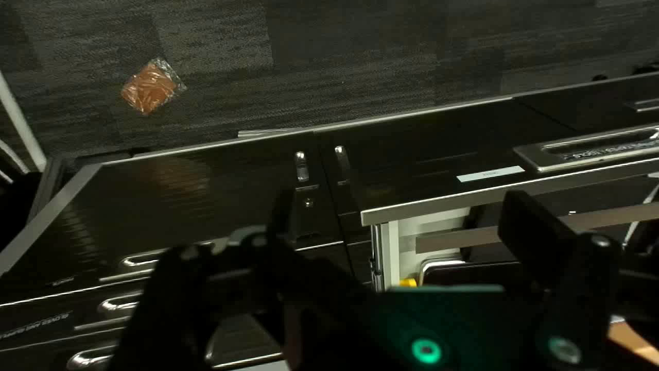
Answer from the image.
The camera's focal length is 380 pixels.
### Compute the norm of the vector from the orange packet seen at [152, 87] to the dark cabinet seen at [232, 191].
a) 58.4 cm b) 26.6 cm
a)

